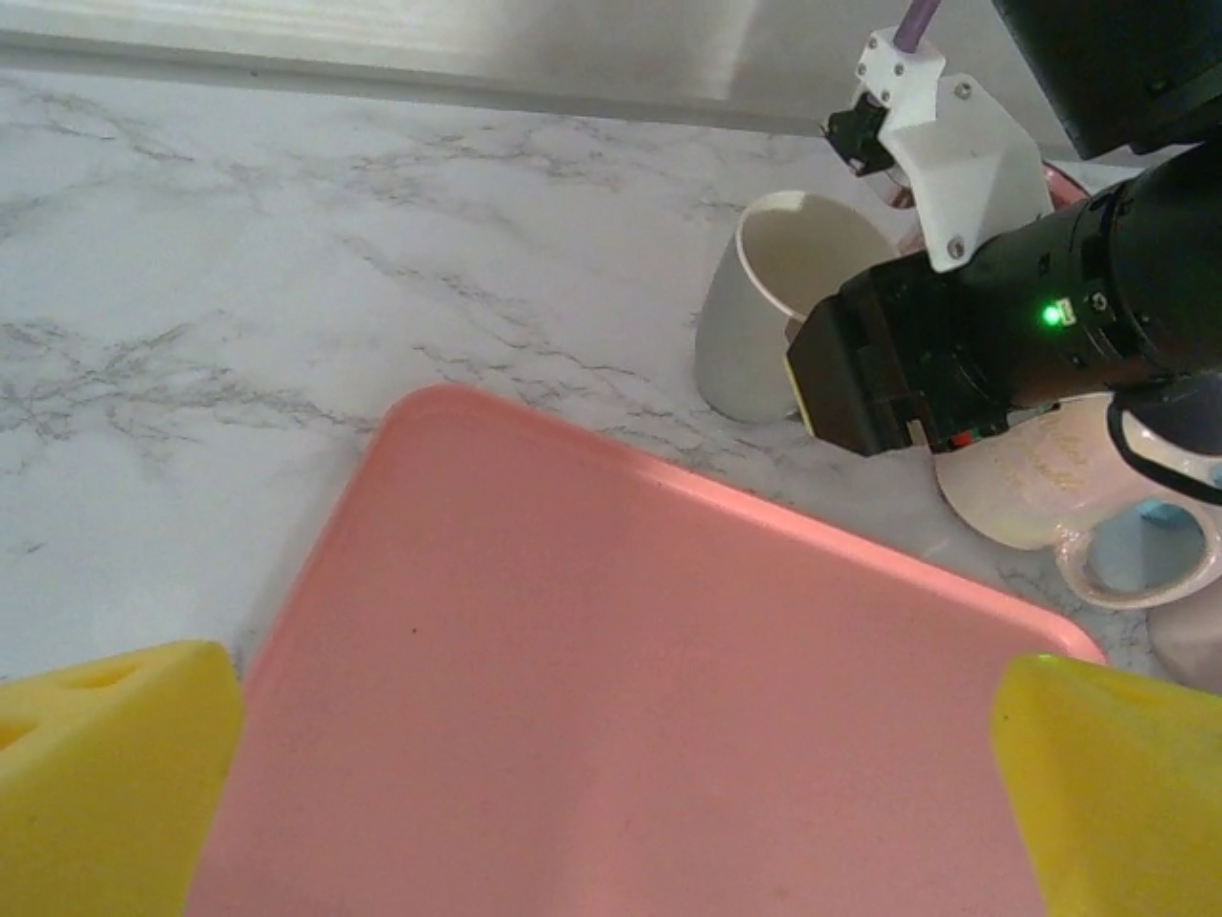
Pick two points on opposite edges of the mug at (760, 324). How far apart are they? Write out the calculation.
Real span ≈ 11.6 cm
Endpoints: (710, 403), (839, 203)
Span in the image = √((839 − 710)² + (403 − 203)²) = 238 px
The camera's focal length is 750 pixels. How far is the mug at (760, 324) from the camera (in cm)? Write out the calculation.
Distance from the camera = focal length × real span / span in the image = 750 × 11.6 / 238 = 36.6 cm
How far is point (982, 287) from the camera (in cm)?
22.7
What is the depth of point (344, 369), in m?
0.362
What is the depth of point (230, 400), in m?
0.340
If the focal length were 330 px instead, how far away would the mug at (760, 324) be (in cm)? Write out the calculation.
Distance from the camera = focal length × real span / span in the image = 330 × 11.6 / 238 = 16.1 cm
